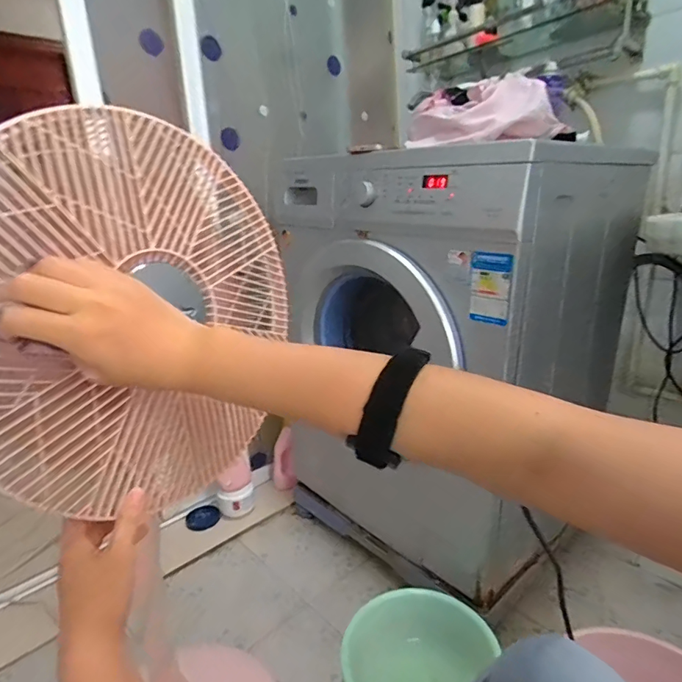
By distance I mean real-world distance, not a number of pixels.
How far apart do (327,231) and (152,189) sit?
540mm

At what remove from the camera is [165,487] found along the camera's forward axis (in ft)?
1.414

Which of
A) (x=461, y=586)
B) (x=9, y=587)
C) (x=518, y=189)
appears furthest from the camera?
(x=9, y=587)

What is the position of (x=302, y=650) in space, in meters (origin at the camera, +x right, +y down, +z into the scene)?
(-0.074, 0.594, 0.886)

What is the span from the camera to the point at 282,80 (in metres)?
1.284

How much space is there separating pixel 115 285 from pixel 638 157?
3.275 ft

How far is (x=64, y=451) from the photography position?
36.2 cm

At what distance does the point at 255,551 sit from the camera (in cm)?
116.6

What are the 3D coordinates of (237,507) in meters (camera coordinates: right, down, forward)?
(-0.286, 0.457, 1.269)

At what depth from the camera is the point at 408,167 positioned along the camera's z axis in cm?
76.9

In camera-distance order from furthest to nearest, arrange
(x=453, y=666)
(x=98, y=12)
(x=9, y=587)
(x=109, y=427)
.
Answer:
1. (x=98, y=12)
2. (x=9, y=587)
3. (x=453, y=666)
4. (x=109, y=427)

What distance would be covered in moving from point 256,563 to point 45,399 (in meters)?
0.914

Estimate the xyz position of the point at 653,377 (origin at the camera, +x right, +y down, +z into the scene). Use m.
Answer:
(0.843, 0.098, 1.245)

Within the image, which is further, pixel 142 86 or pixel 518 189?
pixel 142 86

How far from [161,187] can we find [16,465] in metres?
0.260

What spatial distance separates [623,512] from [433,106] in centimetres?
79.6

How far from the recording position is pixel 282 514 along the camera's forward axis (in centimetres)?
128.9

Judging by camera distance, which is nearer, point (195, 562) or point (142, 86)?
point (195, 562)

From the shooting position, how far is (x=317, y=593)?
1.029 metres

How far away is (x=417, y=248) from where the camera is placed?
2.528ft

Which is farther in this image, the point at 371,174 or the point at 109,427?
the point at 371,174

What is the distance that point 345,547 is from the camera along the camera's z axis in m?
1.117

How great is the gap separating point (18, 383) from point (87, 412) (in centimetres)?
5.7
